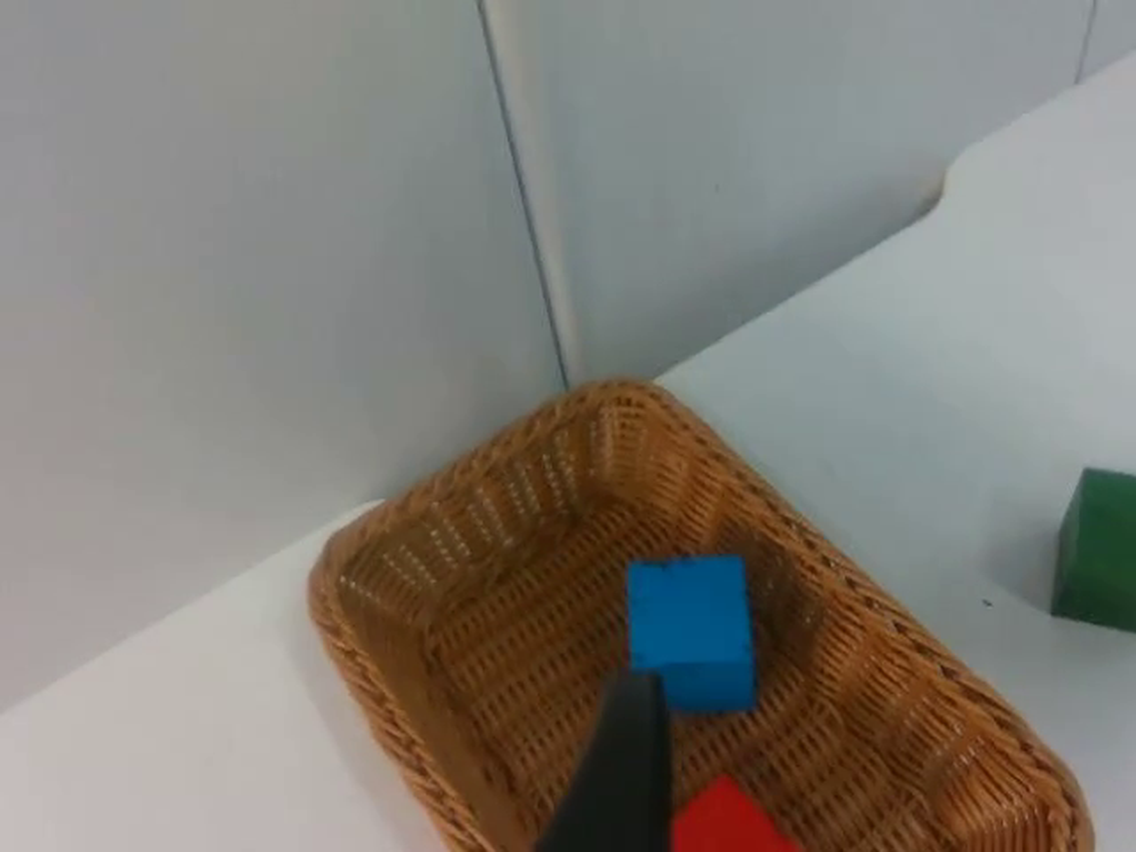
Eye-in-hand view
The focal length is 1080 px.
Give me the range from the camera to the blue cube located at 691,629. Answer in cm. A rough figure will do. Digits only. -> 45
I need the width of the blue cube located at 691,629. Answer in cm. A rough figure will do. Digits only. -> 5
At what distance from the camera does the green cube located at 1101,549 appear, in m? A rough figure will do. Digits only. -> 0.46
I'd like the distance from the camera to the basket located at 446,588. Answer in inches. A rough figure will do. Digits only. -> 21
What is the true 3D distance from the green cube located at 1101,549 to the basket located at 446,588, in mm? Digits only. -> 292
